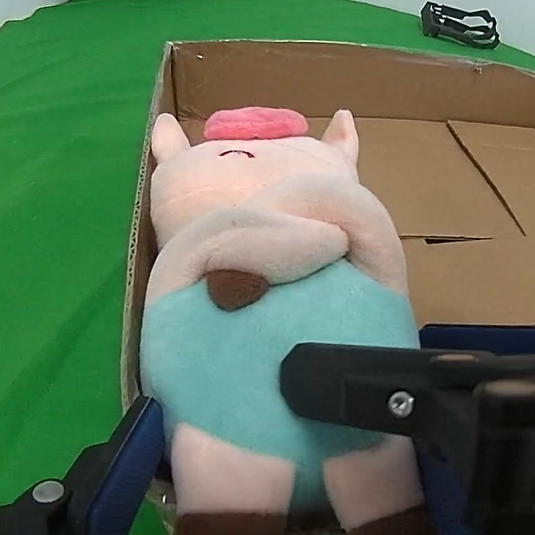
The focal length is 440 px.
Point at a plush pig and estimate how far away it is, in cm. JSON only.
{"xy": [278, 253], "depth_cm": 12.0}
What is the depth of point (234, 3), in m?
0.690
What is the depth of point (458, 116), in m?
0.380
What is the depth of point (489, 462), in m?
0.057
